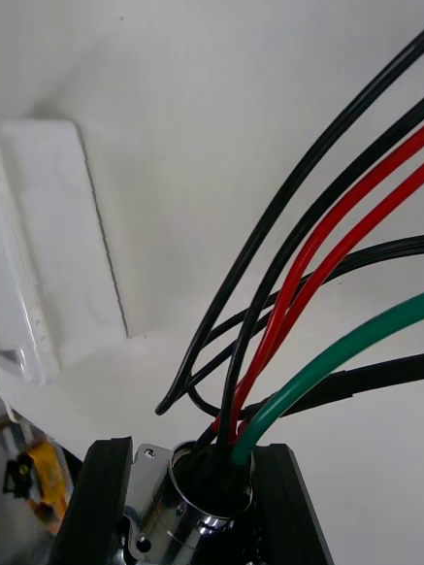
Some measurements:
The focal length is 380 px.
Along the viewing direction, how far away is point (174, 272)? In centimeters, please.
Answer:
That's 32.1 cm.
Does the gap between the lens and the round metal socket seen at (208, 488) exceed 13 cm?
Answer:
nope
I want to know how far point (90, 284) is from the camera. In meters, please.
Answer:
Its depth is about 0.369 m.
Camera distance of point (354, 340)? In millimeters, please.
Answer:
73 mm from the camera.
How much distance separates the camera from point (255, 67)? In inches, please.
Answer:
Close to 8.8 in.
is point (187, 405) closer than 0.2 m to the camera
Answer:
nope
